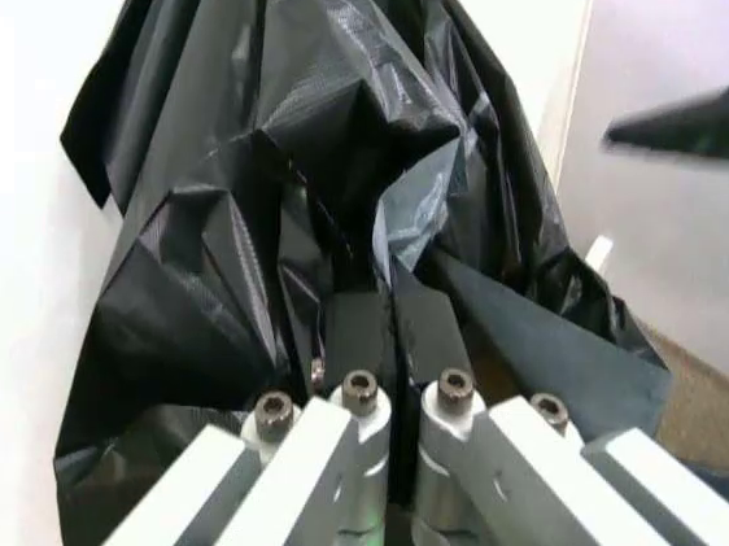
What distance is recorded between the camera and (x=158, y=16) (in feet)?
0.747

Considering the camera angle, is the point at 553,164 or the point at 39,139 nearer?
the point at 39,139

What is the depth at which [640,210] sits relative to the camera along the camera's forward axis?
2.088 ft

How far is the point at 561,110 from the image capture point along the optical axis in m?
0.646

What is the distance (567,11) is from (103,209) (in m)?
0.575

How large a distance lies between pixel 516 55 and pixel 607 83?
0.184m

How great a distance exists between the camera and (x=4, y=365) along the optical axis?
0.811ft

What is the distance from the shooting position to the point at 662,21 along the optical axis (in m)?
0.537

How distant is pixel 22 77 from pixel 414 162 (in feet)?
0.712

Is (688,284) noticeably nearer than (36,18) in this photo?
No

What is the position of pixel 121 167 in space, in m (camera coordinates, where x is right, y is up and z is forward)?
(-0.134, 0.043, 0.225)

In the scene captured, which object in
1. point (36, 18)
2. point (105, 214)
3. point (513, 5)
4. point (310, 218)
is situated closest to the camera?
point (310, 218)

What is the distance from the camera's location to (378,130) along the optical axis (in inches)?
5.25

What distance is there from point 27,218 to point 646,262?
0.754 meters

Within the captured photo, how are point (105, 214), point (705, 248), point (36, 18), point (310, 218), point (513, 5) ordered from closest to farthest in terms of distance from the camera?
point (310, 218) < point (36, 18) < point (105, 214) < point (513, 5) < point (705, 248)

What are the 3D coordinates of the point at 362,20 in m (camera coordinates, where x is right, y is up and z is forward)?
(-0.001, 0.063, 0.140)

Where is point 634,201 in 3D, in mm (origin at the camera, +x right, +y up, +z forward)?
(400, 79, 638)

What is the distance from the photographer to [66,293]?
0.851 ft

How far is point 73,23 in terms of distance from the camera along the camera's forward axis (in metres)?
0.220

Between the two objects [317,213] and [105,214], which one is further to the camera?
[105,214]

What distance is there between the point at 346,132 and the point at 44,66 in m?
0.195

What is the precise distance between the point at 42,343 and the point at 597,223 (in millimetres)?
740

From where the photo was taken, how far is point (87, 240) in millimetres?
258
